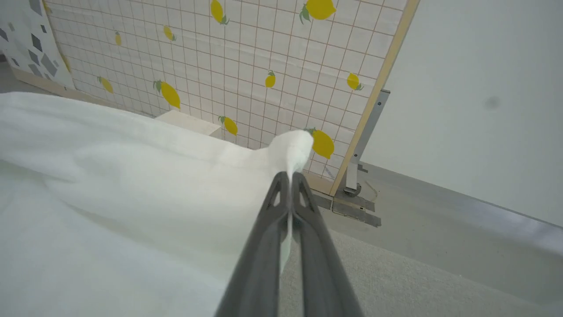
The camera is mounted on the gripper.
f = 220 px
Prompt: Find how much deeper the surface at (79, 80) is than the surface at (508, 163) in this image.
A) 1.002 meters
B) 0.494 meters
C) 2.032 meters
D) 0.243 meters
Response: D

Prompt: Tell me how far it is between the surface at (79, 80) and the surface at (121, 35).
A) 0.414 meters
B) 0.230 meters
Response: A

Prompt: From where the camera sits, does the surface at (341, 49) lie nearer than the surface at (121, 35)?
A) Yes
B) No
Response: A

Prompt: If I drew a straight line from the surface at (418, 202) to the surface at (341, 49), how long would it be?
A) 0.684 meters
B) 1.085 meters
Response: A

